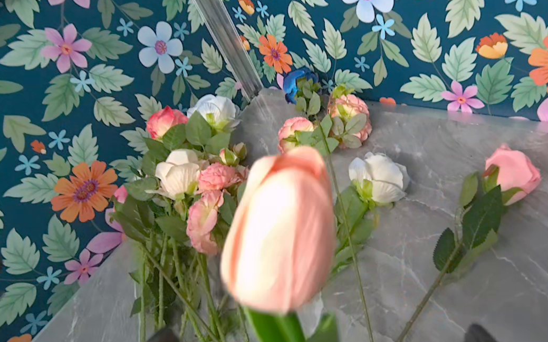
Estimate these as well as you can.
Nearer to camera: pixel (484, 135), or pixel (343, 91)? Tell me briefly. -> pixel (484, 135)
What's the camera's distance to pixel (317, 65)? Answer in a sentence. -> It's about 658mm away.
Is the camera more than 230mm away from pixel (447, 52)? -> Yep
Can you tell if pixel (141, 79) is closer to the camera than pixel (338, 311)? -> Nope
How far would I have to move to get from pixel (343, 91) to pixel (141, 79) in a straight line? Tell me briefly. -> Close to 378mm.
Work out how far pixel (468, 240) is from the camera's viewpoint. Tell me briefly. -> Estimated at 350mm.
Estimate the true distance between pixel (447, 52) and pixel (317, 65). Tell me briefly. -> Best guess: 249mm.
